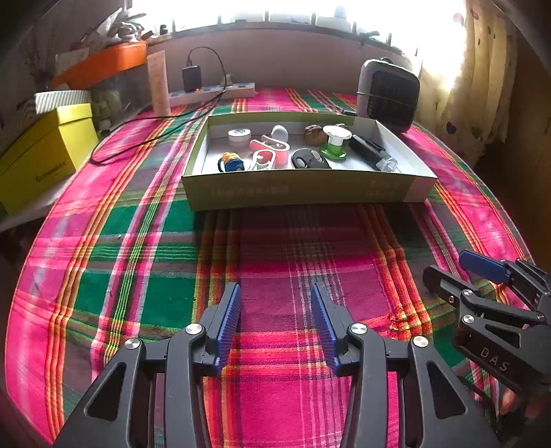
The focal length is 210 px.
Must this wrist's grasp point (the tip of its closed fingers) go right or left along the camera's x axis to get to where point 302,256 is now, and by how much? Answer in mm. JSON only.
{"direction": "right", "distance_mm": 19}

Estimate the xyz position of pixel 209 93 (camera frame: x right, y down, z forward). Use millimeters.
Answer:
(-150, -319, 390)

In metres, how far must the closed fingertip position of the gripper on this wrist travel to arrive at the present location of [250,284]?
0.016

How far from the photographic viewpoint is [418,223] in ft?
0.569

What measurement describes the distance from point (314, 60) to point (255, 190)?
590 mm

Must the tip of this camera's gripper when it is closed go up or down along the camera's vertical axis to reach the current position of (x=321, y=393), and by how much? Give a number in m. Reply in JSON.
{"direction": "down", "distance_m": 0.051}

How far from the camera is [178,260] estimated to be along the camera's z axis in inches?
5.55

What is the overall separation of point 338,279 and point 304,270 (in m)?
0.024

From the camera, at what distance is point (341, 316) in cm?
8.6

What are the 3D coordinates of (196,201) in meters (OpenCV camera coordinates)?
(-0.065, -0.027, 0.166)

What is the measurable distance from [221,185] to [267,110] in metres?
0.263

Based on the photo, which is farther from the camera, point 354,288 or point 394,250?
point 394,250

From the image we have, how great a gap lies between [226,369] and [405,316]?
0.118m

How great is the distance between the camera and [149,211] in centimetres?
17.2

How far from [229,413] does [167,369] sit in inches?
2.29

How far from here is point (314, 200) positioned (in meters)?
0.177

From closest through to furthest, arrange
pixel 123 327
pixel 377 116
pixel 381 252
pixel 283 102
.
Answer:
pixel 123 327 < pixel 381 252 < pixel 377 116 < pixel 283 102

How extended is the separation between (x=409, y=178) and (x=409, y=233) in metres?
0.050

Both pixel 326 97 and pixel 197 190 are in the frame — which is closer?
pixel 197 190

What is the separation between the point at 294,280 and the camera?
0.135 meters

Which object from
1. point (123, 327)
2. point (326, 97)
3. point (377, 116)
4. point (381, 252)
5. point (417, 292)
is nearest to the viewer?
point (123, 327)

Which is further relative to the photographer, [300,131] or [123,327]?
[300,131]

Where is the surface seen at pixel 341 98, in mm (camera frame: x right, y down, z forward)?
(179, -368, 470)

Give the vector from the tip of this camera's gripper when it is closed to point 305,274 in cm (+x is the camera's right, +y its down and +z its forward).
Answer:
(2.0, -0.8, 0.8)

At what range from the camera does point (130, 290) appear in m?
0.122

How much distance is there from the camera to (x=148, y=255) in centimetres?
14.2

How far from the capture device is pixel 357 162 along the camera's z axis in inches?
9.12
